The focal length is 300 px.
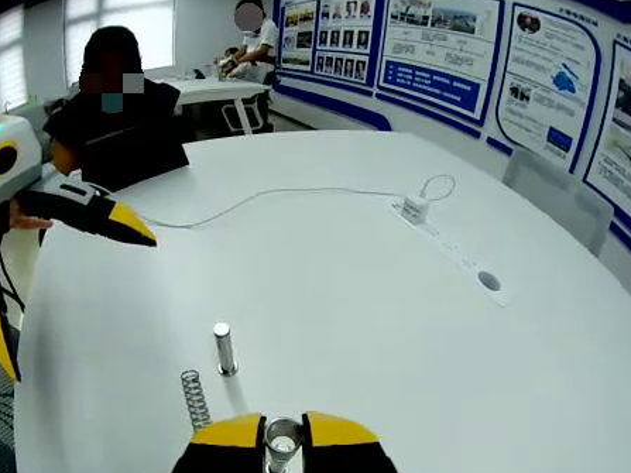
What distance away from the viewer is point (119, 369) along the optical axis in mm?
201

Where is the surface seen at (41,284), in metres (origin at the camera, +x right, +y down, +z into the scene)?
(-0.349, 0.048, 0.257)

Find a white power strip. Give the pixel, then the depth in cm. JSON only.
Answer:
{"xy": [451, 247], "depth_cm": 44.0}

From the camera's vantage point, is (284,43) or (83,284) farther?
(284,43)

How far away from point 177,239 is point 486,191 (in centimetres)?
76.0

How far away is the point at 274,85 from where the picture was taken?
4.41 m

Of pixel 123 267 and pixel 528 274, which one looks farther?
pixel 528 274

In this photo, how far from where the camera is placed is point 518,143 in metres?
1.64

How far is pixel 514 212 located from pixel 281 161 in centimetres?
59.4

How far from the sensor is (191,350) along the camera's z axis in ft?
0.77

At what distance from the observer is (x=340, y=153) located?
0.74 meters

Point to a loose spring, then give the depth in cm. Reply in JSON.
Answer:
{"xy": [194, 398], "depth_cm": 19.1}

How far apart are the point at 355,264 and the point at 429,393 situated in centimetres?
18.3

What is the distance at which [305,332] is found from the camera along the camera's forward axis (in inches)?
10.73

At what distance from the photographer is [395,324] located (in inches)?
11.66

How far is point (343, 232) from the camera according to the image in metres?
0.43

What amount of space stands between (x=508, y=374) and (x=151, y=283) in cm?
41.6

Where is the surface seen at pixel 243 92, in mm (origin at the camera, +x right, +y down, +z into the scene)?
(-495, -1072, 1957)

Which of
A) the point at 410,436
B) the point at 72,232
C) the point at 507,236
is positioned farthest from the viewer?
the point at 507,236
